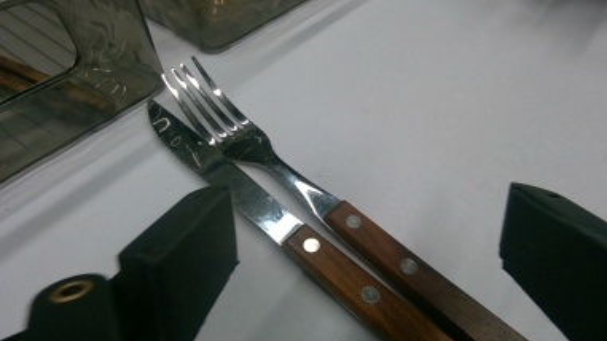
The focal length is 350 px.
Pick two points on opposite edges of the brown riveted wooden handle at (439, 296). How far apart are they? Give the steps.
True size ≈ 1.5 cm
Endpoints: (426, 315), (451, 282)
Size in the image = √((451 − 426)² + (315 − 282)²) = 41 px
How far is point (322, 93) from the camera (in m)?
0.20
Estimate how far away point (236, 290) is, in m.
0.13
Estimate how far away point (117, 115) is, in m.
0.17
